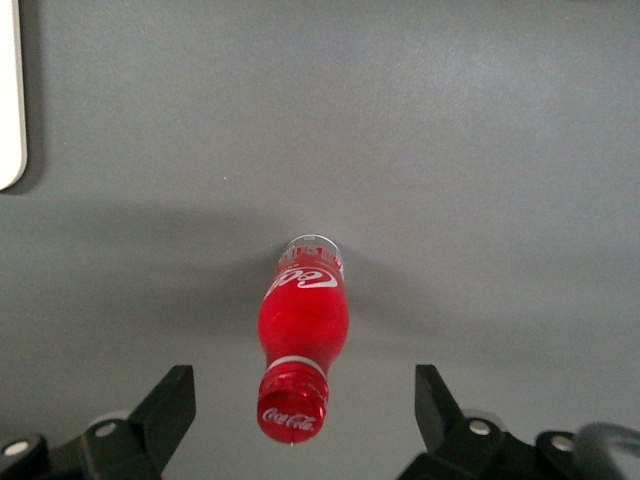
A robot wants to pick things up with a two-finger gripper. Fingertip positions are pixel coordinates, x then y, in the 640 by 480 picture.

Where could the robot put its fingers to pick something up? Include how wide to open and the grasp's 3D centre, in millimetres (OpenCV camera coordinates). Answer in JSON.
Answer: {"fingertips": [[241, 351], [353, 361]], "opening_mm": 49, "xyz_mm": [-12, 50, 168]}

